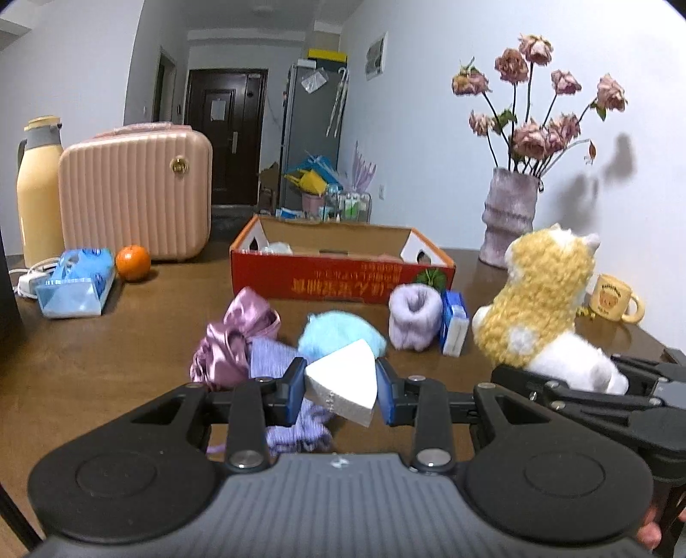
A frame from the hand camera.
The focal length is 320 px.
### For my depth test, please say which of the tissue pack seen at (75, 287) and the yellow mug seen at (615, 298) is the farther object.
yellow mug

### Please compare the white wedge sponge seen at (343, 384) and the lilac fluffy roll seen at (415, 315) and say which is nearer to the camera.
white wedge sponge

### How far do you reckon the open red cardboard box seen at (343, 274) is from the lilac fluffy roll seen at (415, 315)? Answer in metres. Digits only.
0.133

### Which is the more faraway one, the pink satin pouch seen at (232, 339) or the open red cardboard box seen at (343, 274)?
open red cardboard box

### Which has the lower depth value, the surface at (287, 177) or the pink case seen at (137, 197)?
pink case seen at (137, 197)

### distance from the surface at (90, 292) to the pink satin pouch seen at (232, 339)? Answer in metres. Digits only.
0.245

